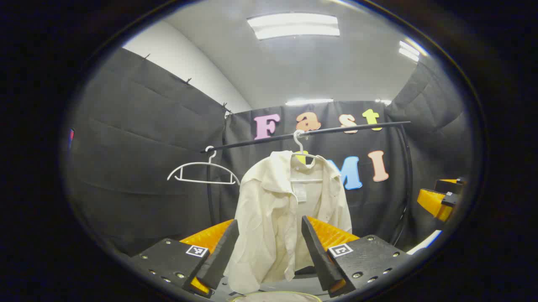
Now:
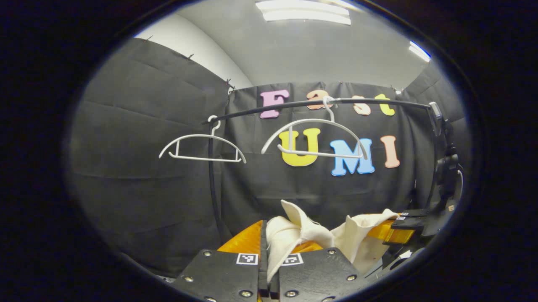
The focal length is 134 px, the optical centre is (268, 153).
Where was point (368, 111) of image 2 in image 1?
[355, 129]
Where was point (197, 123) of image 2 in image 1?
[197, 147]
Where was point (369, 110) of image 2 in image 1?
[356, 128]
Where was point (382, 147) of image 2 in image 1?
[369, 163]
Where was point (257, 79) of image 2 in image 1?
[254, 99]
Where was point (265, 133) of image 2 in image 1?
[258, 156]
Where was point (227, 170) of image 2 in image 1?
[224, 189]
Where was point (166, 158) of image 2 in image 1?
[172, 180]
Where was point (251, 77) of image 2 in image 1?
[248, 97]
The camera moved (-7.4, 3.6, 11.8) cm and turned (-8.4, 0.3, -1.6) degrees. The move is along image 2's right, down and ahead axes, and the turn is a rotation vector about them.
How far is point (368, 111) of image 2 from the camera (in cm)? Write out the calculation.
Same point in image 1: (355, 129)
Lens distortion: too large to triangulate
Estimated depth ~ 92.1 cm
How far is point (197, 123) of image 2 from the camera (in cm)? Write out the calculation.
Same point in image 1: (197, 147)
Lens distortion: too large to triangulate
Estimated depth ~ 94.7 cm
